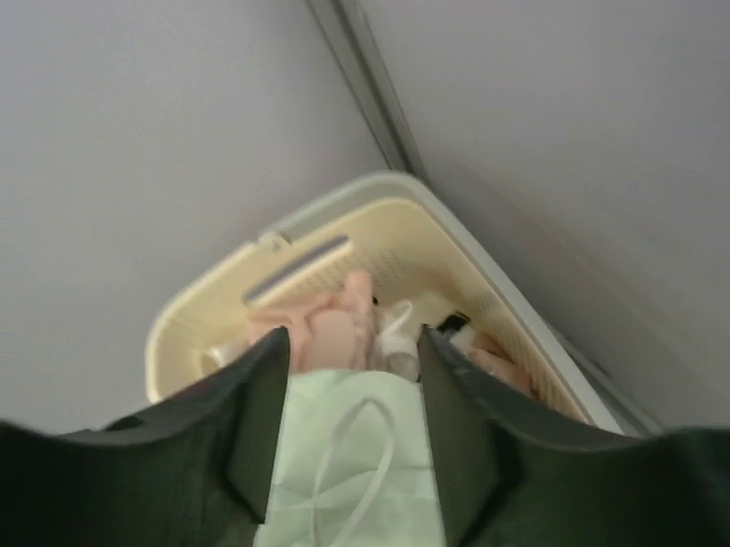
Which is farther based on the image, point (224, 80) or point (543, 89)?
point (224, 80)

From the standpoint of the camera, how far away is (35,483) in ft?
0.12

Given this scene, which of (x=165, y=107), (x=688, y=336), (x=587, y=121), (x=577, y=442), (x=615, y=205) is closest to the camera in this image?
(x=577, y=442)

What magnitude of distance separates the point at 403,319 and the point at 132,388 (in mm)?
374

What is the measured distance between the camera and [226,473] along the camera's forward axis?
3.02 inches

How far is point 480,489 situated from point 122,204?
39.7 centimetres

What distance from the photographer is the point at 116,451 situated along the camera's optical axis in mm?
42

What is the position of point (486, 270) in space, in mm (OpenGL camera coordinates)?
(77, 4, -283)

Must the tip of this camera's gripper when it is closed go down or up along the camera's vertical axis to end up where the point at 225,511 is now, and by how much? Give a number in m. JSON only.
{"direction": "down", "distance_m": 0.020}

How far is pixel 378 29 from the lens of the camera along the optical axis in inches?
12.95

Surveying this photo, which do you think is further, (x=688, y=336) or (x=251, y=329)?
(x=251, y=329)

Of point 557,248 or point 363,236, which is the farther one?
point 363,236

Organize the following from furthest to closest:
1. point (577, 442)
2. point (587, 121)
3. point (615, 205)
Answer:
1. point (615, 205)
2. point (587, 121)
3. point (577, 442)

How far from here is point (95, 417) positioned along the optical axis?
0.53 meters

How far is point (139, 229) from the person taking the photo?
40.7 cm

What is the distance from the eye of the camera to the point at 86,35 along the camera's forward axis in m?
0.29

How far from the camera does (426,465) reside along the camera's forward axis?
0.859ft

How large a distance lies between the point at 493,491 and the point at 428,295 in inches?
16.19

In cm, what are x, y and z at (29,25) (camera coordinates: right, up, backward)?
(-20.9, 15.7, -27.6)

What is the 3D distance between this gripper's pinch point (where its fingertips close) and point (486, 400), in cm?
6.8

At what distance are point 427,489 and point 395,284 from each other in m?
0.23

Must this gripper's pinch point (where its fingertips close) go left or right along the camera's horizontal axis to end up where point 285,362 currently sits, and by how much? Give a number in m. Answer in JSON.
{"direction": "left", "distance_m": 0.020}

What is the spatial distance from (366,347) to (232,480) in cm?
26.7

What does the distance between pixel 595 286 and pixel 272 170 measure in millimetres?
306

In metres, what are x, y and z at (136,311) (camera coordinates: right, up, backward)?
(-0.240, -0.036, -0.466)

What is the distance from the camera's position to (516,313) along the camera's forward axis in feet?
0.87

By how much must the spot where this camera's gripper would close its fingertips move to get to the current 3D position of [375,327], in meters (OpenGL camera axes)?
(0.012, -0.020, -0.209)
